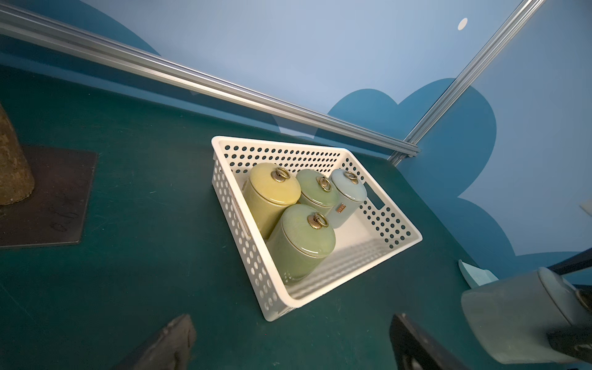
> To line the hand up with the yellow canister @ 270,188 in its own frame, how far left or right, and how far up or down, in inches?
1 in to the left, 1 in down.
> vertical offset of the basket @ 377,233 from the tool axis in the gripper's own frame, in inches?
7 in down.
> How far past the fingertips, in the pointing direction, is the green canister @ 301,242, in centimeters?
13 cm.
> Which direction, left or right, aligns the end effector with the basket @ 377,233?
Right.
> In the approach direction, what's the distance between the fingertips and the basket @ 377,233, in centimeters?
31 cm.
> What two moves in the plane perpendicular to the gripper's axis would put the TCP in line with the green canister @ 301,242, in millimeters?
10 mm to the right, 62 mm down.
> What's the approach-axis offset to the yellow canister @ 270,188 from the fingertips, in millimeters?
186 mm.
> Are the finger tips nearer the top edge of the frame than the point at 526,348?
Yes.
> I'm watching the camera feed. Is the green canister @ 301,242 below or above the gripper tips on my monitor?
Above.
